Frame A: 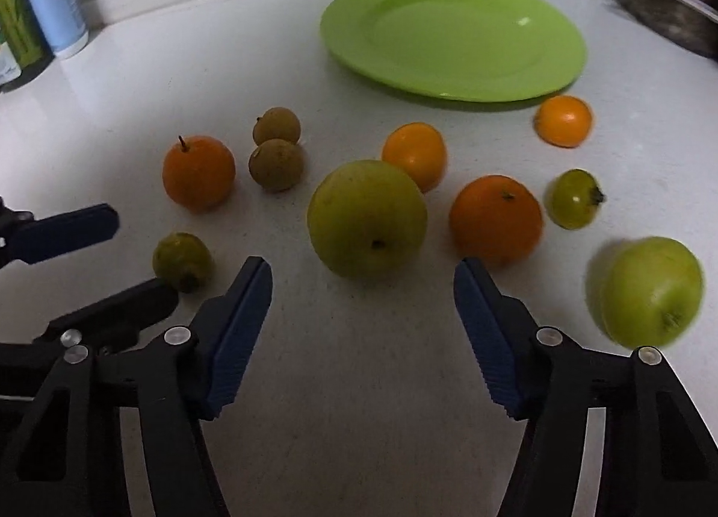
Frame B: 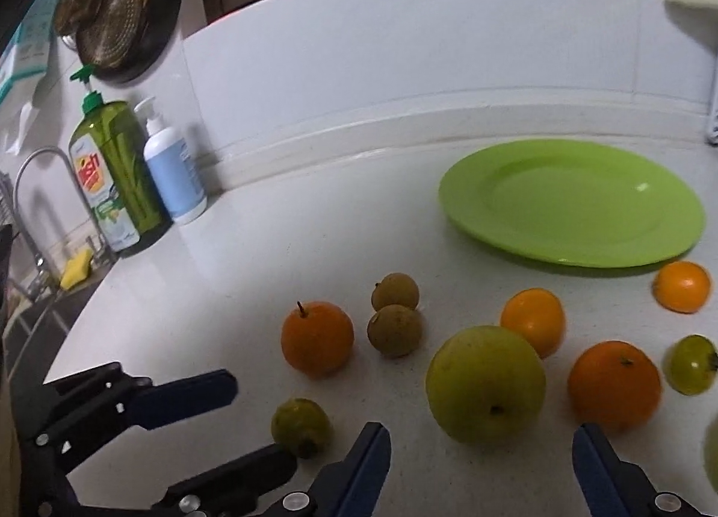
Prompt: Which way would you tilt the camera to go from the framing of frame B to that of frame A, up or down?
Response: down

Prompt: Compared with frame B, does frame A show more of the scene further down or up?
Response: down

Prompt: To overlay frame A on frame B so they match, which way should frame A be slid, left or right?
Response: right

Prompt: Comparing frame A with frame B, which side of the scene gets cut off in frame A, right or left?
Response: left

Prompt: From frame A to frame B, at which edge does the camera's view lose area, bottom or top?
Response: bottom

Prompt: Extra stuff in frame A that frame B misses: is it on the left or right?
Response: right

